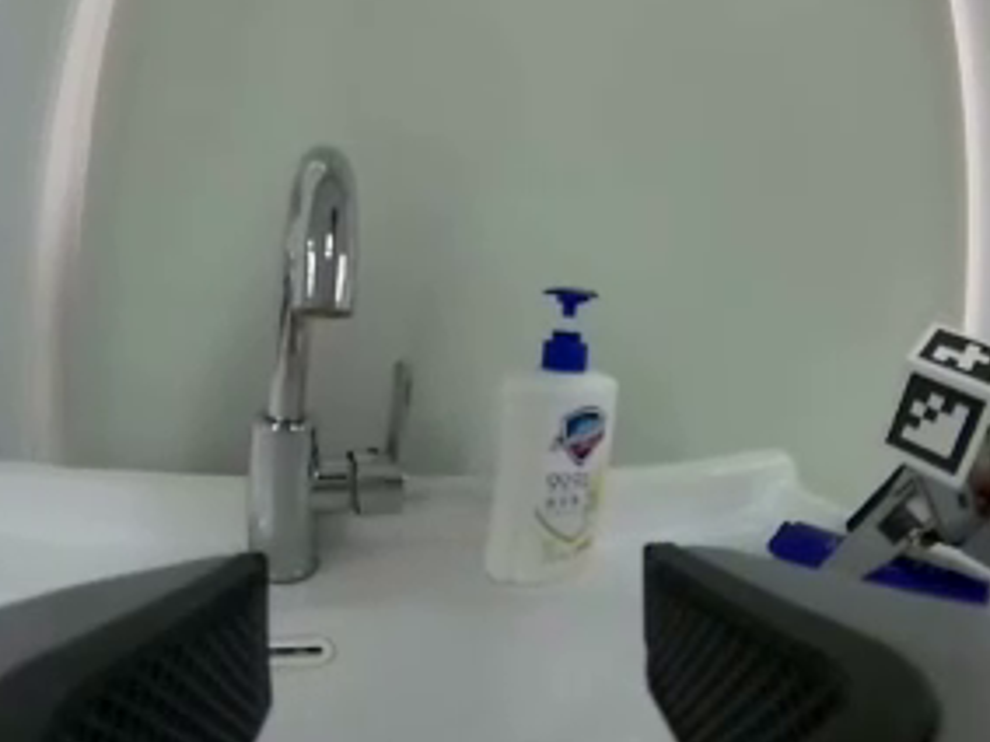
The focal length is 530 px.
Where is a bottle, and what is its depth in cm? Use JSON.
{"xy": [557, 418], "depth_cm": 32.0}
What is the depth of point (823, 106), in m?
0.677
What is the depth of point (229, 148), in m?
0.482
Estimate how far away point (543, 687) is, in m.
0.276
